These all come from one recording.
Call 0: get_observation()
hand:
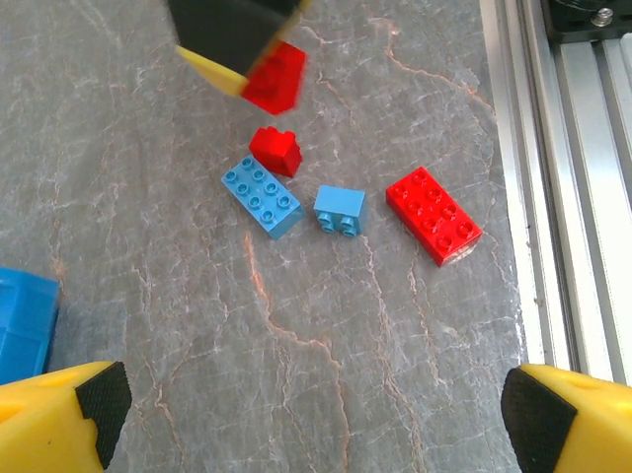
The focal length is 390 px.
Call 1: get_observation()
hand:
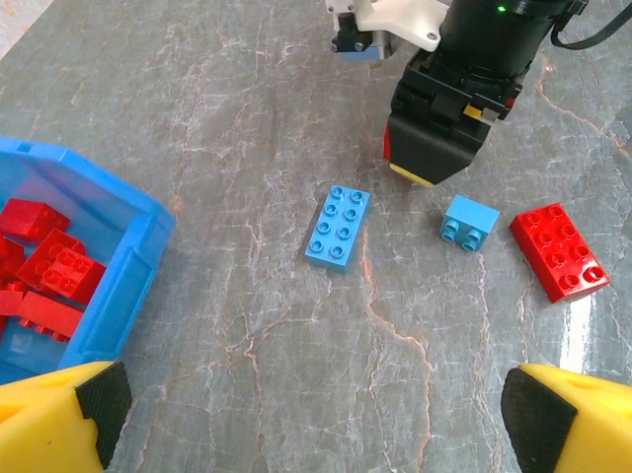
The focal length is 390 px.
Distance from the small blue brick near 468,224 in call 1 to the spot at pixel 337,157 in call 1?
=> Around 13.1 cm, point to point.
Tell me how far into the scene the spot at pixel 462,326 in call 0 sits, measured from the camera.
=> Depth: 24.9 cm.
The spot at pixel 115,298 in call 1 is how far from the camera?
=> Looks like 26.1 cm.
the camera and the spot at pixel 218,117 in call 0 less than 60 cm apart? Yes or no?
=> yes
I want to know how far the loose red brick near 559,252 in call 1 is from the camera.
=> The loose red brick near 559,252 in call 1 sits about 25.7 cm away.
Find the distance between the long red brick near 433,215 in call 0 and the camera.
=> Somewhere near 26.0 cm.
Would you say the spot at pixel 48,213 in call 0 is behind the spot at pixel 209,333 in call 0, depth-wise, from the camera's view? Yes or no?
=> yes
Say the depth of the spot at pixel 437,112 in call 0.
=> Looks like 31.1 cm.
